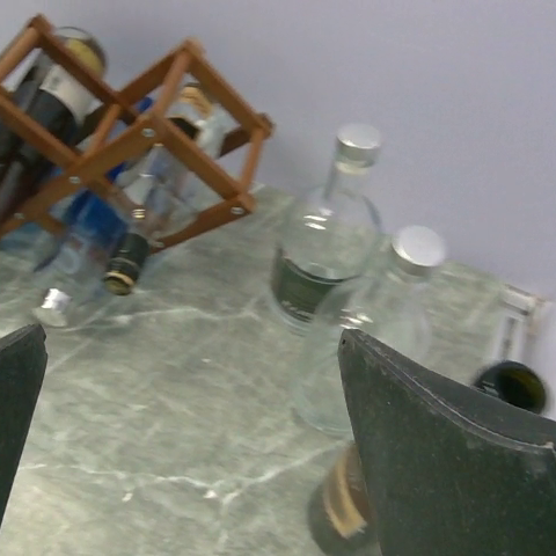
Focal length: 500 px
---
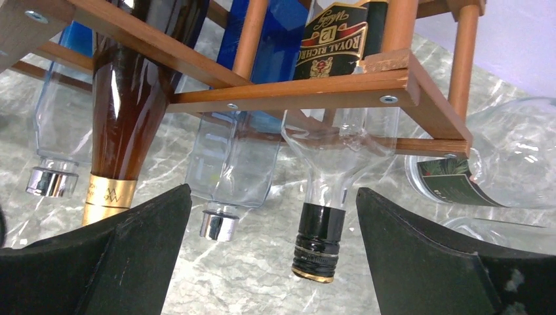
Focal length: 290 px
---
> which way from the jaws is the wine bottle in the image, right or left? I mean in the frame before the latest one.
left
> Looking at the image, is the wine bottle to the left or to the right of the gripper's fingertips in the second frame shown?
right
